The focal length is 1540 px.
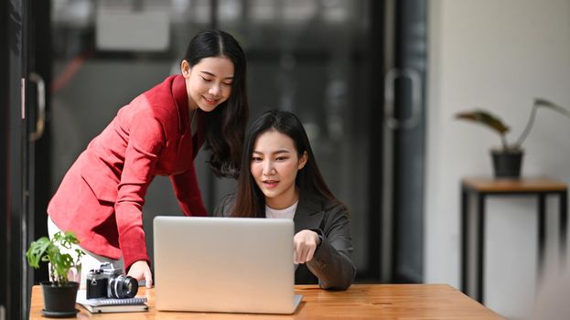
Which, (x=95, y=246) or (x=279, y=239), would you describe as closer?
(x=279, y=239)

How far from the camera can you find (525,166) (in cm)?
862

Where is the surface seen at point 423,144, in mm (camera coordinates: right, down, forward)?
(801, -88, 8916)

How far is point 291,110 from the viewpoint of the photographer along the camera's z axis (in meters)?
9.35

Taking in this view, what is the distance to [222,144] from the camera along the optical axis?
15.4ft

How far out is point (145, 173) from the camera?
4251mm

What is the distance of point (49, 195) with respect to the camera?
8743mm

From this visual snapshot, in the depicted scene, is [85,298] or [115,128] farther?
[115,128]

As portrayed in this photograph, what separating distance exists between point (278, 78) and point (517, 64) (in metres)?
1.50

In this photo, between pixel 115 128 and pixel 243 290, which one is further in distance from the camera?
pixel 115 128

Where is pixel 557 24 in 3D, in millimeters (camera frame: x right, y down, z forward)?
(1511, -753, 8523)

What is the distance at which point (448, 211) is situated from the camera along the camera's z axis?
863 centimetres

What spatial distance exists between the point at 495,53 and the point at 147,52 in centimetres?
199

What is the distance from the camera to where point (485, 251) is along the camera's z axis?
28.4 feet

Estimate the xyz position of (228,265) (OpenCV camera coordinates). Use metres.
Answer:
(-0.13, 0.24, 3.56)

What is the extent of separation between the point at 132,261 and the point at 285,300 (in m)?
0.63

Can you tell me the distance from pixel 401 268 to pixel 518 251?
3.14ft

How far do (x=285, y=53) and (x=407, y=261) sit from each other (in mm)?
1460

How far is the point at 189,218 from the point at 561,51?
5380mm

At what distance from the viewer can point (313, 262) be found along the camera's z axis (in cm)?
393

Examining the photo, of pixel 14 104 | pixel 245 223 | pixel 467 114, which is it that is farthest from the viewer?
pixel 467 114

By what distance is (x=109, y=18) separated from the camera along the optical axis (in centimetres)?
877

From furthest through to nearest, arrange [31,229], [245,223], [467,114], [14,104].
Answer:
[467,114] → [31,229] → [14,104] → [245,223]
